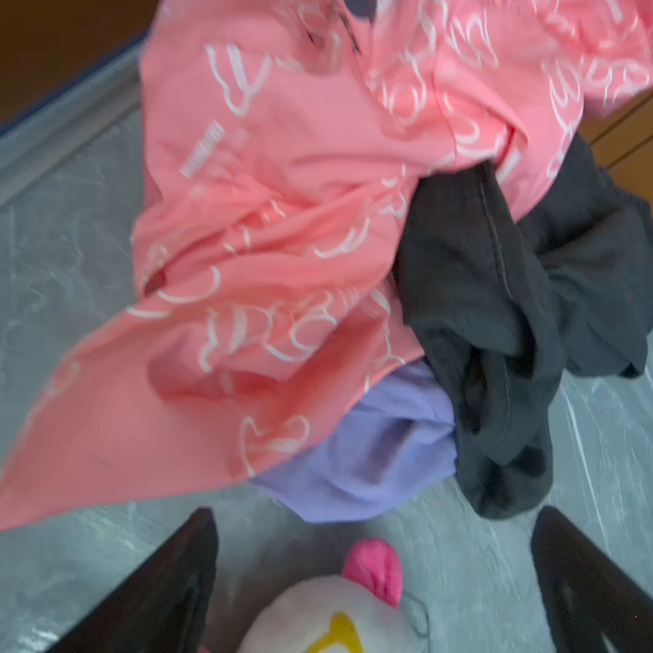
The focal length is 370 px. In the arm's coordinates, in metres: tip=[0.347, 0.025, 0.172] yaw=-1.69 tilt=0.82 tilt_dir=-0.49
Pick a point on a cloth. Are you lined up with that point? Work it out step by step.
Cloth: at (373, 452)
Going straight down, the gripper lands at: (297, 480)
Offset right in the image ≈ 0.045 m
Offset up in the image ≈ 0.012 m
Image right, in the arm's axes = (cos(yaw), sin(yaw)) = (cos(-1.69), sin(-1.69)) = (-0.119, -0.993)
Image up, in the arm's axes = (-sin(yaw), cos(yaw)) = (0.993, -0.119)
Move = offset right × image right + offset up × image up = 0.045 × (-0.119, -0.993) + 0.012 × (0.993, -0.119) = (0.007, -0.046) m
Target = tip + move = (0.347, 0.025) + (0.007, -0.046) = (0.354, -0.021) m
Length of the move = √(0.007² + (-0.046)²) = 0.047 m
Lined up (within 0.02 m)? 0.047 ≥ 0.02, so no
